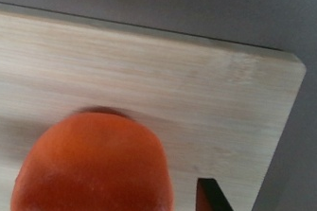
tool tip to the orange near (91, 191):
0.9 in.
